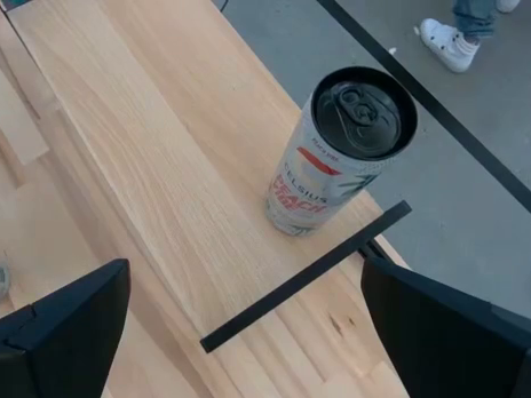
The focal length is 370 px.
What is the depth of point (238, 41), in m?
0.394
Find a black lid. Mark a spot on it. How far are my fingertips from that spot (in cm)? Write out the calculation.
Where the fingertips would meet: at (250, 272), depth ~ 10.9 cm
Black lid: at (364, 112), depth ~ 19.0 cm
Ahead = object depth - fingertip depth = 19.0 - 10.9 = 8.1 cm
Right of the fingertips ~ 6.6 cm
Down from the fingertips ~ -6.7 cm
Total distance = sqrt(ahead**2 + right**2 + down**2) = sqrt(8.1**2 + 6.6**2 + (-6.7)**2) = 12.4 cm
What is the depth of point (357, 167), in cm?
18.8
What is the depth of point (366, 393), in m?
0.425
